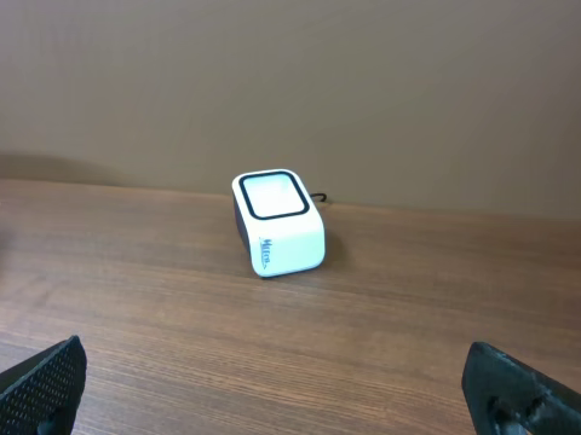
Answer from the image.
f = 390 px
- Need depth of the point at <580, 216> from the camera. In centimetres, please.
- 57.3 cm.
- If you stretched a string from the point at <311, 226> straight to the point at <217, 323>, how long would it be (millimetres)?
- 150 mm.
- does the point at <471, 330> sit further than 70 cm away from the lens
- No.
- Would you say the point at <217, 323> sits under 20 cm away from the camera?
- No.
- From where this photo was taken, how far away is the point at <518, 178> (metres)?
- 0.567 m.
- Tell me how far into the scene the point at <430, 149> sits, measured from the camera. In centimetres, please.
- 57.6 cm.
